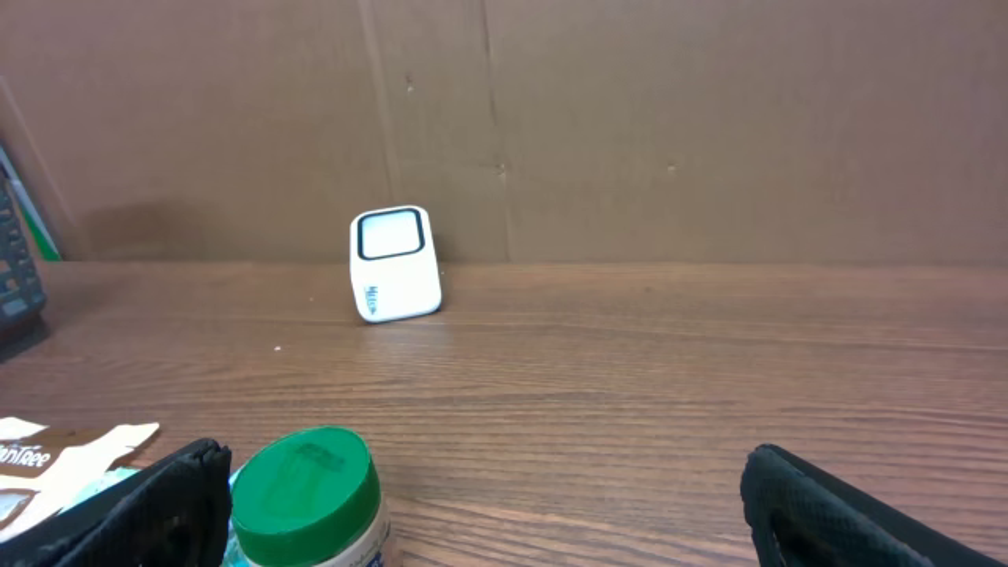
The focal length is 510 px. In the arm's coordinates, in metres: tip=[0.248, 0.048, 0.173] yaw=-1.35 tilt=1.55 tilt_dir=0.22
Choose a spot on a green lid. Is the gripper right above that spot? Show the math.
Green lid: at (306, 493)
Where the gripper would land: below the picture
Offset right in the picture ≈ -0.098 m
Offset up in the picture ≈ 0.094 m
Picture right, in the arm's axes = (cos(yaw), sin(yaw)) = (cos(-1.35), sin(-1.35)) = (0.219, -0.976)
Picture up, in the arm's axes = (-sin(yaw), cos(yaw)) = (0.976, 0.219)
Move = offset right × picture right + offset up × picture up = -0.098 × (0.219, -0.976) + 0.094 × (0.976, 0.219) = (0.070, 0.116) m
New position = tip + move = (0.248, 0.048) + (0.070, 0.116) = (0.318, 0.164) m
Distance to move = √(0.070² + 0.116²) = 0.135 m
Lined up (within 0.02 m)? 0.135 ≥ 0.02, so no
